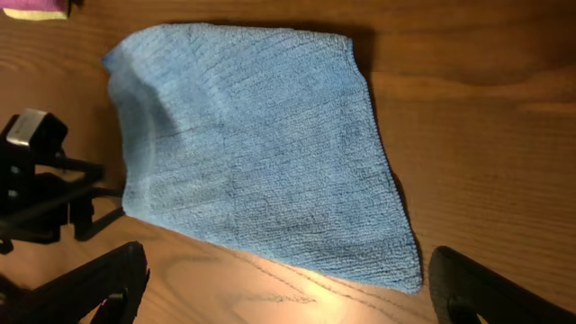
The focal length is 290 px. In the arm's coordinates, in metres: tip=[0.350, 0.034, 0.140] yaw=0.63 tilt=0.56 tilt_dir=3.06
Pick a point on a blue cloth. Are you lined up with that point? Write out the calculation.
Blue cloth: at (256, 165)
Where the gripper would land: (367, 194)
Gap right in the image ≈ -0.102 m
Gap up in the image ≈ 0.018 m
Image right, in the arm's axes = (cos(yaw), sin(yaw)) = (cos(0.63), sin(0.63)) = (0.808, 0.589)
Image up, in the arm's axes = (-sin(yaw), cos(yaw)) = (-0.589, 0.808)
Move = gap right × image right + gap up × image up = -0.102 × (0.808, 0.589) + 0.018 × (-0.589, 0.808) = (-0.093, -0.046) m
New position = tip + move = (0.350, 0.034) + (-0.093, -0.046) = (0.257, -0.012) m
Length of the move = √((-0.093)² + (-0.046)²) = 0.104 m
Lined up (within 0.02 m)? 0.104 ≥ 0.02, so no
